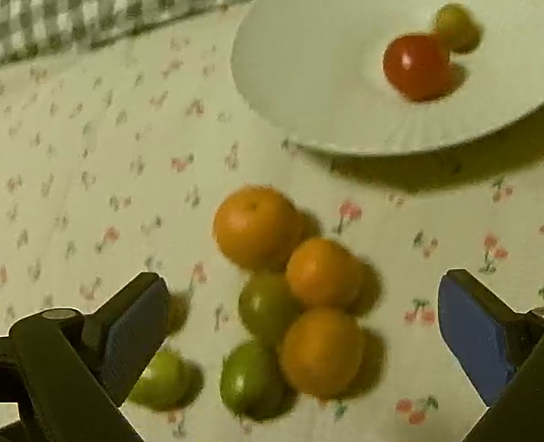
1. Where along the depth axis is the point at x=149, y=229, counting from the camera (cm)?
35.7 cm.
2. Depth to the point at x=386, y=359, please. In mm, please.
254 mm.
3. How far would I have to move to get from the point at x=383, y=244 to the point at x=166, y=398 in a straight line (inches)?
4.8 in.
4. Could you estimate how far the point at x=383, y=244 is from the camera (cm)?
28.8 cm.
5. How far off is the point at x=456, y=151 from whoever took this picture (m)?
0.299 m.
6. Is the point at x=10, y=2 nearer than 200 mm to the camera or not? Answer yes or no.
No.
